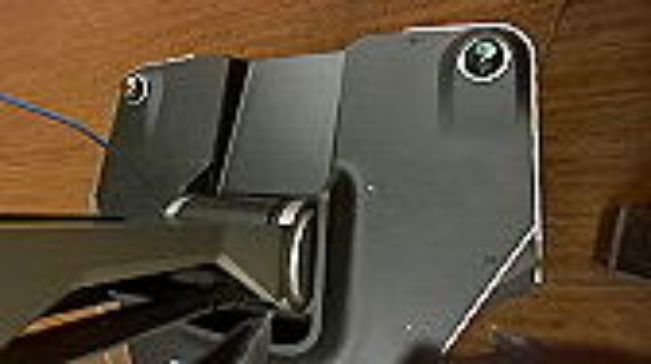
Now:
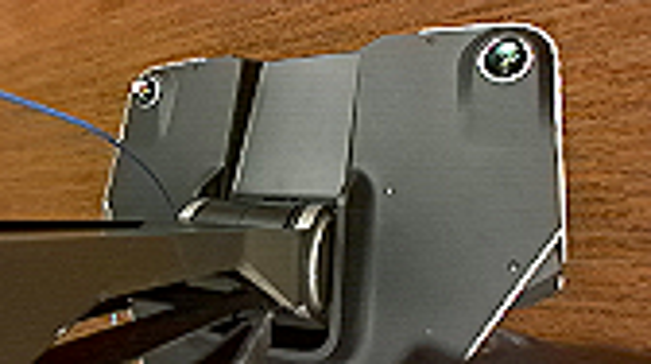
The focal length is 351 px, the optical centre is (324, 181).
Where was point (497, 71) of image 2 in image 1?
[476, 71]
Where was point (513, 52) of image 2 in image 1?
[490, 52]
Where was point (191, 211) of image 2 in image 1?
[176, 207]
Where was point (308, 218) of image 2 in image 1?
[289, 215]
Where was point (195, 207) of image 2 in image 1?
[180, 203]
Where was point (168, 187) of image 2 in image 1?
[153, 184]
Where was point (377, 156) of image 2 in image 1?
[360, 154]
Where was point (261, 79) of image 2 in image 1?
[249, 77]
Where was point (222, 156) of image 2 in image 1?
[210, 153]
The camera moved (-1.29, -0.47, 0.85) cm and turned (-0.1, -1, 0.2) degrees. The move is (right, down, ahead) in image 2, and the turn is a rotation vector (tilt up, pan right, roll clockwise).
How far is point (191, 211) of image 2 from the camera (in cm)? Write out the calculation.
Same point in image 1: (176, 207)
Lens distortion: small
Without the rotation = (176, 207) rotated by (0.1, 1, -0.2) degrees = (183, 207)
Disparity in x = 183 − 191 = -8 px, too small to triangulate
Estimated depth ≈ 39.7 cm
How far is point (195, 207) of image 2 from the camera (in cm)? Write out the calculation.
Same point in image 1: (180, 203)
Lens distortion: small
Without the rotation = (180, 203) rotated by (0.1, 1, -0.2) degrees = (187, 203)
Disparity in x = 187 − 195 = -8 px, too small to triangulate
Estimated depth ≈ 40.2 cm
